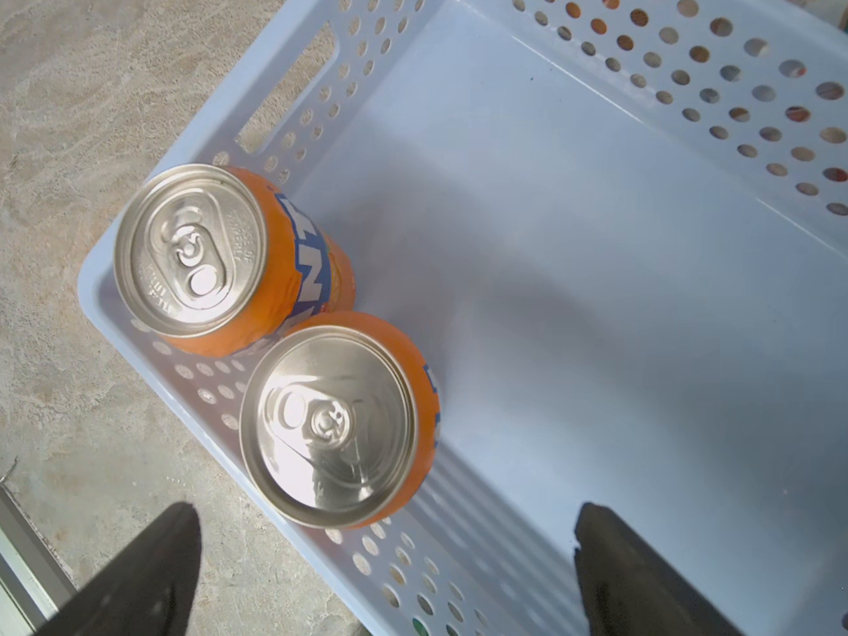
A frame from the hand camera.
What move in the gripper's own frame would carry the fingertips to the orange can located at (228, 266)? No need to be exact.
Left 0.05 m / up 0.02 m / forward 0.07 m.
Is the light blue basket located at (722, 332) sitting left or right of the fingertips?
Right.
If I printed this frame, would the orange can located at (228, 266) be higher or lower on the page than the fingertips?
Higher.
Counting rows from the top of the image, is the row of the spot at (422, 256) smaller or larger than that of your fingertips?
Smaller.
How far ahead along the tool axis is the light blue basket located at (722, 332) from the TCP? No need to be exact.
About 0.12 m.
